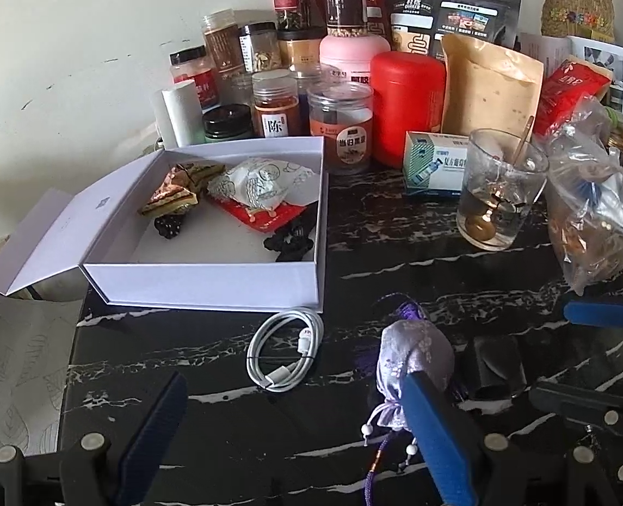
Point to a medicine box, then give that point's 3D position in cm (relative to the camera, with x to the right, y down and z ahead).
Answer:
(433, 161), at (14.6, -11.0, 37.1)

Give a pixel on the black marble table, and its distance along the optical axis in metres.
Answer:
(246, 471), 0.193 metres

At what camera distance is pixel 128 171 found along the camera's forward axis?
40.7cm

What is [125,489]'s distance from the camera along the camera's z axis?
5.1cm

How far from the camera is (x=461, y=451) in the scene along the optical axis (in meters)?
0.067

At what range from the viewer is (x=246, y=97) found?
0.506 m

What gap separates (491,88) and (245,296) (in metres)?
0.377

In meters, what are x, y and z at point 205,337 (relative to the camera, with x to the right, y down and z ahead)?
(-0.093, 0.073, 0.277)

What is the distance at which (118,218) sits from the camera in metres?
0.328

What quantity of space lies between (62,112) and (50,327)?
505 mm

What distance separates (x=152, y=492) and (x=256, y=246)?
255 mm

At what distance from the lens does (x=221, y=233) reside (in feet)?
1.210

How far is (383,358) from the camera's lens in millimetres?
209

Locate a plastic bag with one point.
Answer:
(594, 218)

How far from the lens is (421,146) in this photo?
0.359 metres

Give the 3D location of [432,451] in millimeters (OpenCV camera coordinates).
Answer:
(35, 55, 77)

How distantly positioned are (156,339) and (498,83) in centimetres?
47.0

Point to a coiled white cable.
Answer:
(283, 351)

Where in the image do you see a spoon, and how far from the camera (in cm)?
[500, 191], 27.5 cm

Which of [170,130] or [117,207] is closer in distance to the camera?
[117,207]

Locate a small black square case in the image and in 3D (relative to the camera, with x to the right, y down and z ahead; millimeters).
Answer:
(500, 363), at (139, 77, 206)

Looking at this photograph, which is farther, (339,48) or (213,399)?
(339,48)

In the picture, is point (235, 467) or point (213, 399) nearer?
point (235, 467)
